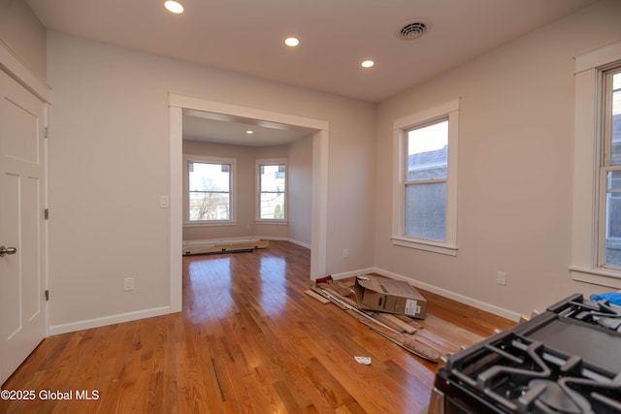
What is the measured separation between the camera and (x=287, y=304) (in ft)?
9.81

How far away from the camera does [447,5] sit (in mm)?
2055

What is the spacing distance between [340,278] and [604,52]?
348cm

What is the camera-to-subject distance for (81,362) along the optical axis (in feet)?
6.34

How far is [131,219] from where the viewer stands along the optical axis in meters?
2.60

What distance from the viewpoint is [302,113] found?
3529mm

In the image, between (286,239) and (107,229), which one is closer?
(107,229)

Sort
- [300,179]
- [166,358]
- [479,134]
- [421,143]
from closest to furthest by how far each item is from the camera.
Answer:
[166,358] → [479,134] → [421,143] → [300,179]

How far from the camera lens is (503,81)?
2.63 metres

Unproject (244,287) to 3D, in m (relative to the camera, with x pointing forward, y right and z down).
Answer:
(3.56, -0.91, 1.11)

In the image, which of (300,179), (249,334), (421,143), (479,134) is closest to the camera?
(249,334)

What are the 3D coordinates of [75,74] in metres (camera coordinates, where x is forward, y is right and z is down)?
(2.37, -2.15, -1.21)

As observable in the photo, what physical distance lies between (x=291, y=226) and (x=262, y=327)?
15.6 feet

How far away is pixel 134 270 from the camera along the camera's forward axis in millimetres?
2619

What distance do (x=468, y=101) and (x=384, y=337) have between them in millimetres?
2697

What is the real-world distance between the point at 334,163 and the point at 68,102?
9.70ft

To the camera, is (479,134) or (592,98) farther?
(479,134)

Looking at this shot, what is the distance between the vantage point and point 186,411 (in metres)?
1.50

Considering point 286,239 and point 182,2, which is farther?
point 286,239

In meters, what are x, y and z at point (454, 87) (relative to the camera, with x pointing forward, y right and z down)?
(3.06, 1.70, -1.41)

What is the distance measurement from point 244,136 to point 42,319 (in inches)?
192

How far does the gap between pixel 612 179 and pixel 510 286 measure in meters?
1.21

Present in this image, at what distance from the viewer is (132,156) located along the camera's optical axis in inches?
102
